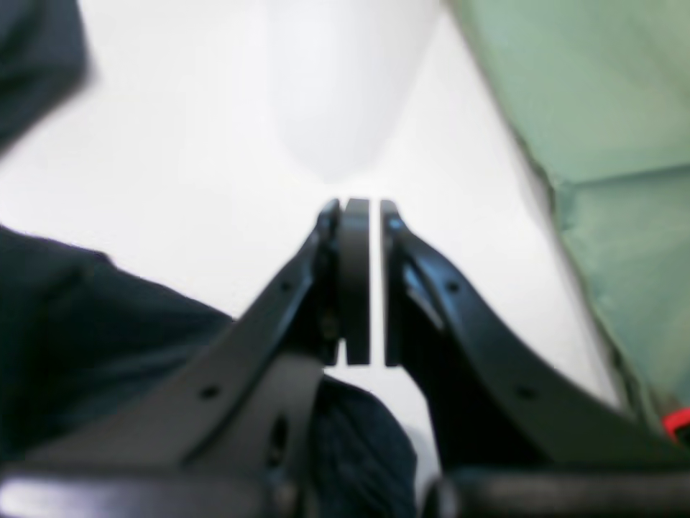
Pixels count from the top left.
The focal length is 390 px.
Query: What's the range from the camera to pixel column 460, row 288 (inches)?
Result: About 3.2 in from the camera.
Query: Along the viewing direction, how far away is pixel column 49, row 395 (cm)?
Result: I'd estimate 15.3 cm.
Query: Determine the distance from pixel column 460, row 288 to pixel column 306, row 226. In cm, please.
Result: Best guess: 14.0 cm.
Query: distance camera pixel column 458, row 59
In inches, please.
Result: Depth: 11.9 in.
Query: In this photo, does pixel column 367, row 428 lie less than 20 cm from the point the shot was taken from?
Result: Yes.
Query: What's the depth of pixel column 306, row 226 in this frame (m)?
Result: Estimated at 0.211 m.
